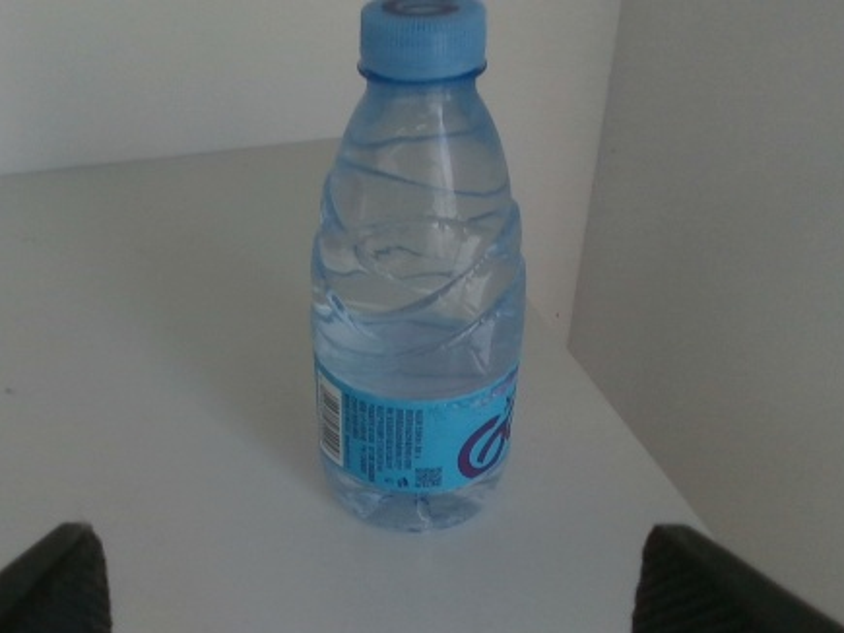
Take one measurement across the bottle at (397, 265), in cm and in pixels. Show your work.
Actual size ≈ 6.0 cm
Edge pixels: (313, 265), (522, 265)
Size in the image = 522 - 313 = 209 px
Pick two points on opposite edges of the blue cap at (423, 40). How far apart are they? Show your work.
Actual size ≈ 3.0 cm
Edge pixels: (361, 40), (484, 40)
Size in the image = 484 - 361 = 123 px
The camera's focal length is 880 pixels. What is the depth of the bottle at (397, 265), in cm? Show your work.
Distance from the camera = focal length · actual size / size in the image = 880 · 6.0 / 209 = 25.3 cm
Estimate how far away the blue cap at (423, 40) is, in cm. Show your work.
Distance from the camera = focal length · actual size / size in the image = 880 · 3.0 / 123 = 21.5 cm
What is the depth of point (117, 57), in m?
0.509
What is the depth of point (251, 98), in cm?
54.4
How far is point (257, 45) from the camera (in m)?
0.525
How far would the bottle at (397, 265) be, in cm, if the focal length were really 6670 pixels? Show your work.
Distance from the camera = focal length · actual size / size in the image = 6670 · 6.0 / 209 = 191.5 cm
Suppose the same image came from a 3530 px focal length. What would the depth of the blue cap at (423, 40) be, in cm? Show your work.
Distance from the camera = focal length · actual size / size in the image = 3530 · 3.0 / 123 = 86.1 cm
